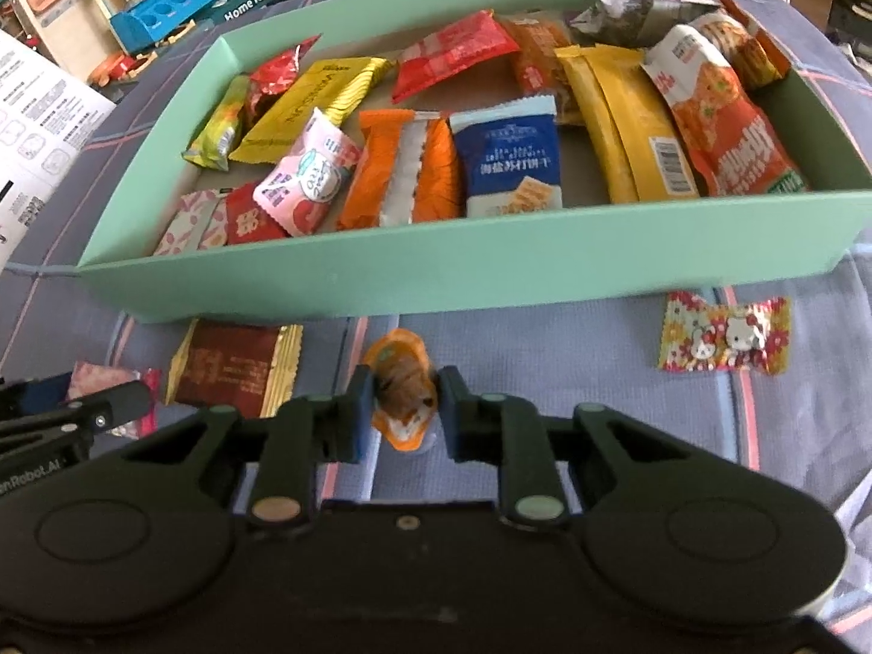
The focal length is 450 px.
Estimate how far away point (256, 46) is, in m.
0.33
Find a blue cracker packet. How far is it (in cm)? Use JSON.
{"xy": [511, 160], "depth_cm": 19.6}
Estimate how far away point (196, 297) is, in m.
0.20
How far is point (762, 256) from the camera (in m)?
0.14
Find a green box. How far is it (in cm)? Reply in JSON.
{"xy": [450, 281], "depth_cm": 17.1}
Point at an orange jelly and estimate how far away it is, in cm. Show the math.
Pixel: (403, 390)
Edge pixels: (393, 330), (411, 451)
Apparent size = √((411 - 393)² + (451 - 330)²) = 122 px
True size ≈ 4.0 cm
Depth = focal length × true size / apparent size = 450 × 4.0 / 122 = 14.8 cm
